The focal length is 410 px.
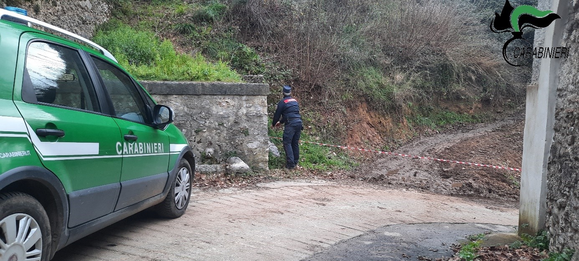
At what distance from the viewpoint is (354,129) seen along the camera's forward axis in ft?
43.7

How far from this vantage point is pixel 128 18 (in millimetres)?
13430

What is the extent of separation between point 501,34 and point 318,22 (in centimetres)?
1050

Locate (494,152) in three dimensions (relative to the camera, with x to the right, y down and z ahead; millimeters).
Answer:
(6344, 665, 12734)

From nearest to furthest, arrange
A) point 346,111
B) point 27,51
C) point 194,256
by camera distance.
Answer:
point 27,51, point 194,256, point 346,111

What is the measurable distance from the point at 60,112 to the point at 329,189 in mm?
5605

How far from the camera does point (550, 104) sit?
14.2 ft

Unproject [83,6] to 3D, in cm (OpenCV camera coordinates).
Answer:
(-570, -342, 1139)

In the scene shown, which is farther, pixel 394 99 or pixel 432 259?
pixel 394 99

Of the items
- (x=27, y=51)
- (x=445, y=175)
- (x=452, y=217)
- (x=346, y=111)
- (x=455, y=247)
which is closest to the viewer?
(x=27, y=51)

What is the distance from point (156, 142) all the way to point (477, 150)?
11275 mm

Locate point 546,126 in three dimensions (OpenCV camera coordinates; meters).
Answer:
(2.72, -0.05, 4.37)

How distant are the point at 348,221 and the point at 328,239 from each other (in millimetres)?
944

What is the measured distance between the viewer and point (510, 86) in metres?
18.8

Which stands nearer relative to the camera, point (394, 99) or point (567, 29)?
point (567, 29)

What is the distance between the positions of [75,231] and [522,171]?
478 centimetres

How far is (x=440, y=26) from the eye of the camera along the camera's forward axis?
1689 cm

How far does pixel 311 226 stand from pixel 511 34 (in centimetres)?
1933

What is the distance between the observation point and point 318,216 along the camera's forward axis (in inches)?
222

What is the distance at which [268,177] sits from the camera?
8.44 metres

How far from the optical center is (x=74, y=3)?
36.1 feet

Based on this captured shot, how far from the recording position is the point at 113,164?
3.47 m

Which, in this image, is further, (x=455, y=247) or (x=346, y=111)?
(x=346, y=111)
